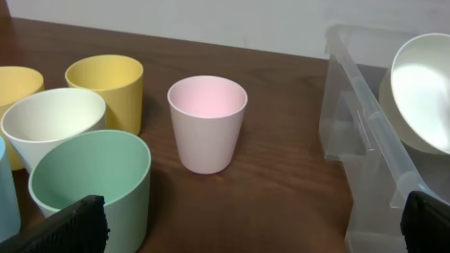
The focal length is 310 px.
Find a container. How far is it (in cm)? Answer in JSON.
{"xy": [390, 170], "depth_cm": 16.7}
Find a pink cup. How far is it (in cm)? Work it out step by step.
Pixel: (206, 98)
Edges: (203, 75), (220, 170)
Size in pixels = √((220 - 203)² + (170 - 75)²) = 97 px
True size ≈ 10.3 cm
Distance from the camera = focal length × true size / size in pixels = 310 × 10.3 / 97 = 32.9 cm
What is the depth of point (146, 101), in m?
0.435
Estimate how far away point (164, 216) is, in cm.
28.3
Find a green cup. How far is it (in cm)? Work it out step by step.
Pixel: (96, 164)
Edges: (59, 145), (146, 229)
Size in pixels = √((146 - 59)² + (229 - 145)²) = 121 px
True size ≈ 9.3 cm
Distance from the camera = focal length × true size / size in pixels = 310 × 9.3 / 121 = 23.8 cm
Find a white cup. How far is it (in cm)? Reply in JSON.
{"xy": [60, 113], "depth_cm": 29.1}
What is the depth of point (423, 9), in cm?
53.9
